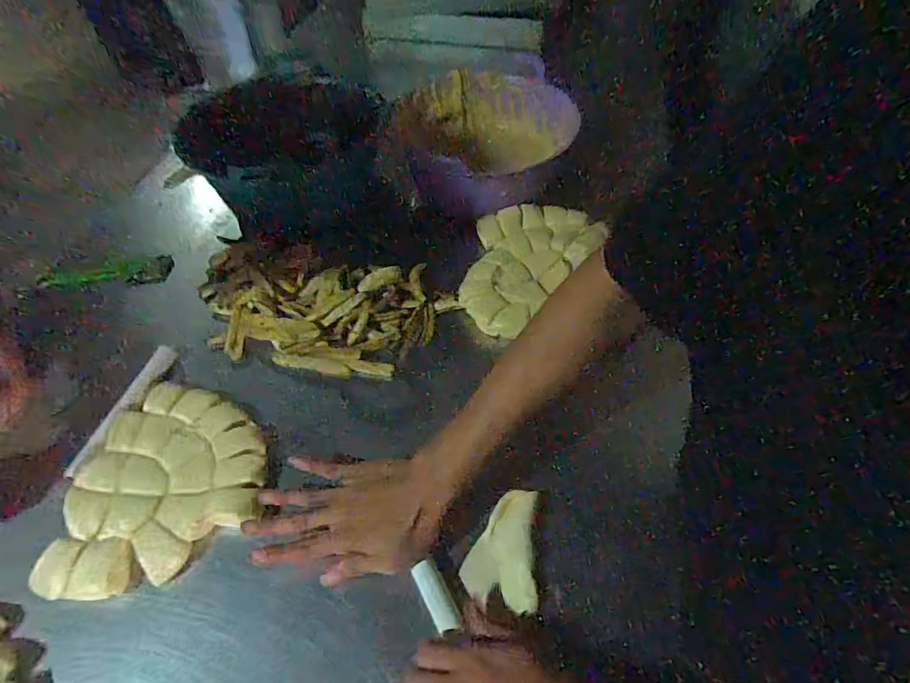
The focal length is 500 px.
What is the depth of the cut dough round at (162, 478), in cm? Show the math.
Endpoints: (35, 594), (248, 414)
True size ≈ 28.1 cm
Apparent size = √((248 - 35)² + (594 - 414)²) = 279 px
Distance from the camera = focal length · true size / apparent size = 500 · 28.1 / 279 = 50.4 cm
